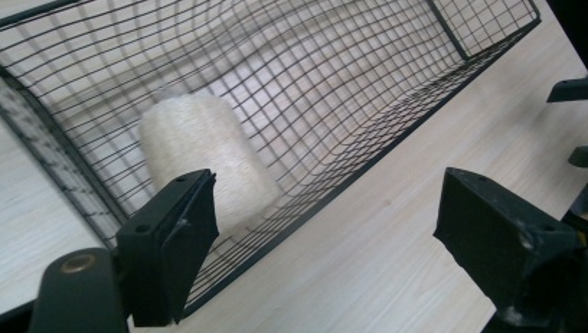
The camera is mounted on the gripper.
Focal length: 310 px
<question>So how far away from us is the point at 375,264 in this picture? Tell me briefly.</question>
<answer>From the lens, the point at 375,264 is about 26.0 cm away.</answer>
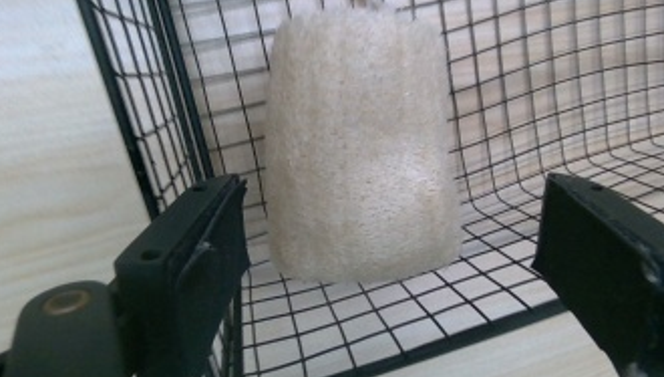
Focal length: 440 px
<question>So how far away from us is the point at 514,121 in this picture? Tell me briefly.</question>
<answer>From the lens, the point at 514,121 is about 20.0 cm away.</answer>
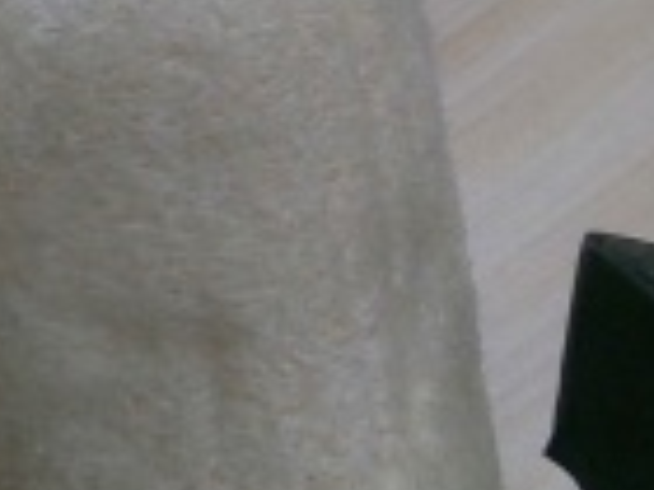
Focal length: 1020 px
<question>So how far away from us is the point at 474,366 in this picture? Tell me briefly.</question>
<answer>From the lens, the point at 474,366 is about 10.8 cm away.</answer>
